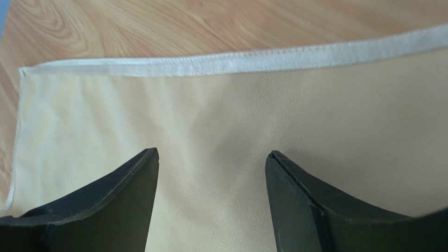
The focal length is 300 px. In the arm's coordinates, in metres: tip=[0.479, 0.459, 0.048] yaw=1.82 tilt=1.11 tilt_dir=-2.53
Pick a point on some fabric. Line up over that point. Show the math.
Fabric: at (391, 124)
Where the gripper would land: (238, 156)
Gap right in the image ≈ 0.076 m
Gap up in the image ≈ 0.013 m
Image right, in the arm's axes = (cos(yaw), sin(yaw)) = (cos(1.82), sin(1.82)) = (-0.247, 0.969)
Image up, in the arm's axes = (-sin(yaw), cos(yaw)) = (-0.969, -0.247)
Move = gap right · image right + gap up · image up = 0.076 · (-0.247, 0.969) + 0.013 · (-0.969, -0.247) = (-0.031, 0.070) m
Target = tip + move = (0.479, 0.459) + (-0.031, 0.070) = (0.448, 0.529) m
Length of the move = √((-0.031)² + 0.070²) = 0.077 m
Lined up before moving (within 0.02 m)? 0.077 ≥ 0.02, so no
